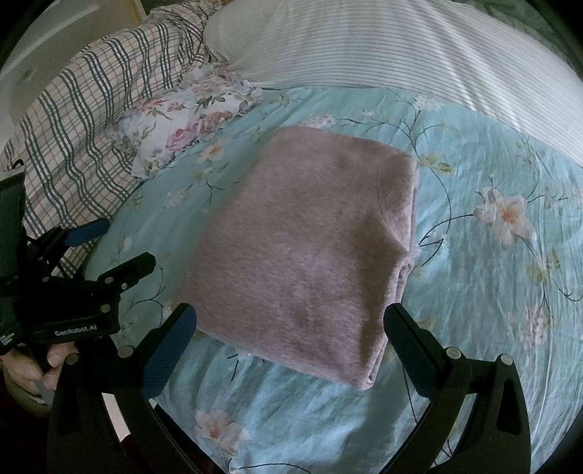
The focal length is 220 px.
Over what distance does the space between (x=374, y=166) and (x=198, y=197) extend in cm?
30.1

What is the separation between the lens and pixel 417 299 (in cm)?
19.3

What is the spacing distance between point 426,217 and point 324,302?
0.18 meters

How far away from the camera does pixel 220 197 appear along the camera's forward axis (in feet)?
1.19

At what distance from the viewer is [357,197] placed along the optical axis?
22.3cm

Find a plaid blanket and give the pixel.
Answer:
[91, 123]

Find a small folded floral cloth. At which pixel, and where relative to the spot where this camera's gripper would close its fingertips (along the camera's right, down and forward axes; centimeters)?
(190,120), offset (-27.6, -37.0, 38.2)

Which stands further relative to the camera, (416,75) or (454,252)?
(416,75)

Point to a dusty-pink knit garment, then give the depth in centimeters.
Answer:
(310, 248), 20.7 centimeters

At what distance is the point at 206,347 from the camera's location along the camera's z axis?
21.2 cm

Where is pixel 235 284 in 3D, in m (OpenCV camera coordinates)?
(-0.053, 0.041, 0.212)

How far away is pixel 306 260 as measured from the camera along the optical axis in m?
0.20

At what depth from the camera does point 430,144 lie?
300 mm

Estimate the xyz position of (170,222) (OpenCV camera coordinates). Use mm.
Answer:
(-214, -35, 363)

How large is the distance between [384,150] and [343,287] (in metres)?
0.20

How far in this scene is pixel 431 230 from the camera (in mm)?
235

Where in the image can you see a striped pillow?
(400, 47)

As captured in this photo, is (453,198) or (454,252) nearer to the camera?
(454,252)

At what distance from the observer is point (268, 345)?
174mm

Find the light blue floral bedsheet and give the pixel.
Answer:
[484, 276]

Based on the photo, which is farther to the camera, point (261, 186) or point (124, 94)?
point (124, 94)

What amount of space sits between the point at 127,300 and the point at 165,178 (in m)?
0.32
